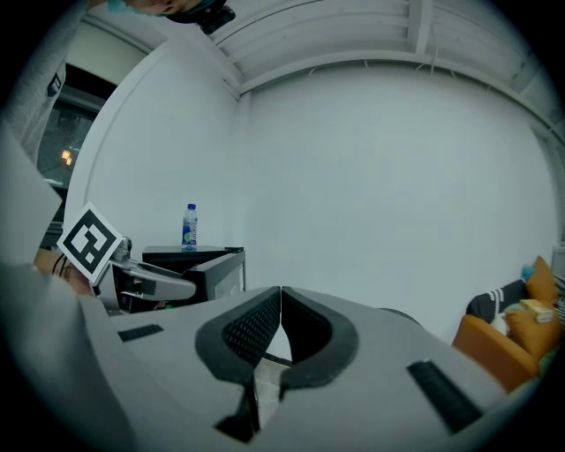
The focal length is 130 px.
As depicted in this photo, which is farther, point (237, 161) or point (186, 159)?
point (237, 161)

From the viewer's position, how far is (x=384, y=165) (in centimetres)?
67.3

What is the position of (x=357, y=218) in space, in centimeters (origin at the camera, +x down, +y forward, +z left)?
(-2.4, 71.8, -42.1)

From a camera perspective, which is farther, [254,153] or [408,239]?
[254,153]

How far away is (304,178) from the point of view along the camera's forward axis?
0.87m

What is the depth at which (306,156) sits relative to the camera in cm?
88.0

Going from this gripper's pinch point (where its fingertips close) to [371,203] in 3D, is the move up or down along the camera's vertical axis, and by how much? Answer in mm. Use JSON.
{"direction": "up", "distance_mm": 164}

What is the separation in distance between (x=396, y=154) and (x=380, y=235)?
527 mm

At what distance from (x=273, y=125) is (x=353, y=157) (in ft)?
2.44

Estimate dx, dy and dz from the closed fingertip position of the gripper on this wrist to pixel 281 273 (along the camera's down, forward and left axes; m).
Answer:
(0.290, 0.766, 0.013)

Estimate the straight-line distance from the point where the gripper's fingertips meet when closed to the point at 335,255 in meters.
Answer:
0.72

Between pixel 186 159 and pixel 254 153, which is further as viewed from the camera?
pixel 254 153

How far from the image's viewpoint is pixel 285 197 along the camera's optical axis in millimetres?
912

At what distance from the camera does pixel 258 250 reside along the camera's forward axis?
956mm

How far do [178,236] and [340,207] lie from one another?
3.285 feet

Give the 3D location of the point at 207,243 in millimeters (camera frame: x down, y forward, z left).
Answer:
(150, 892, 553)

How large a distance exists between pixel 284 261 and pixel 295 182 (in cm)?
54.3

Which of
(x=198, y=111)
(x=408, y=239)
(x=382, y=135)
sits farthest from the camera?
(x=198, y=111)

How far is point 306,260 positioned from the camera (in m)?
0.81

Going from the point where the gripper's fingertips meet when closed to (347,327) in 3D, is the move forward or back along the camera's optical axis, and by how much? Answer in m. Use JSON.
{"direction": "back", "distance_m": 0.054}

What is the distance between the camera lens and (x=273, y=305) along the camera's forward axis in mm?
94

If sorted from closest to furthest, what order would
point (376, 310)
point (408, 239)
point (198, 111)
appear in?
1. point (376, 310)
2. point (408, 239)
3. point (198, 111)

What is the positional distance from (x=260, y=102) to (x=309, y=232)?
1.44m

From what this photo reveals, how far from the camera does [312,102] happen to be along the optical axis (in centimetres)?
90.9

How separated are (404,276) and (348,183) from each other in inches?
25.22

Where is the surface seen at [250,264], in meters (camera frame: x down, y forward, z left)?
(0.315, 0.968, 0.255)

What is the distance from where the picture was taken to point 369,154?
713 millimetres
